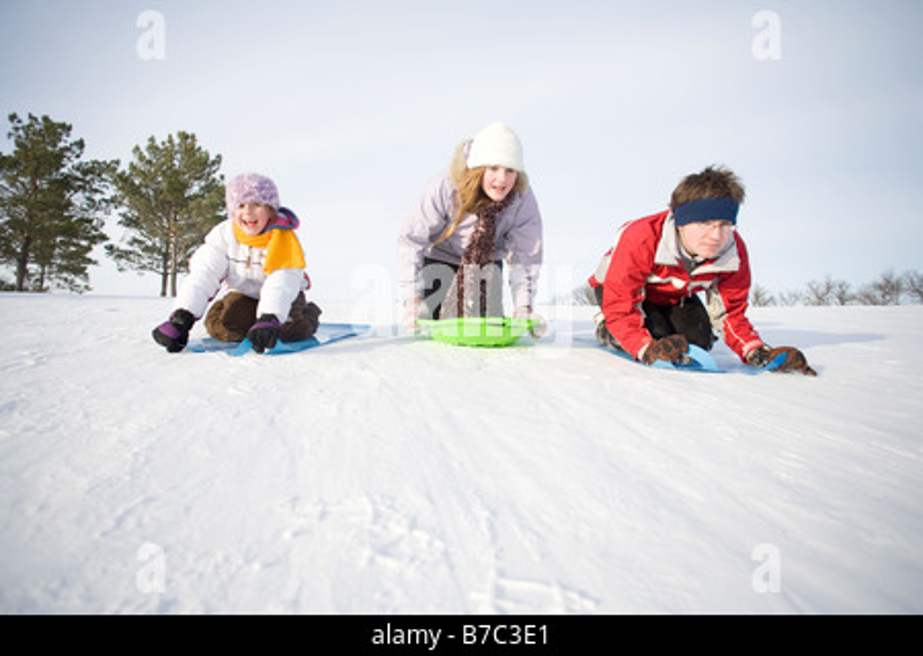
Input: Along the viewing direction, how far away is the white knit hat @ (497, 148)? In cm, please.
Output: 202.9 cm
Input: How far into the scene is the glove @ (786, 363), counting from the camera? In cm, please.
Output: 178.6 cm
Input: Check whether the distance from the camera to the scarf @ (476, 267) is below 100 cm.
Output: no
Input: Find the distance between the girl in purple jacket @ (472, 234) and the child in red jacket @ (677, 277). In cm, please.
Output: 88.1 cm
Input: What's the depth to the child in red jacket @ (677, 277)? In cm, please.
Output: 199.5 cm
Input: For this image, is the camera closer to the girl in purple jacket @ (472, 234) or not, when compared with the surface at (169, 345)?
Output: no
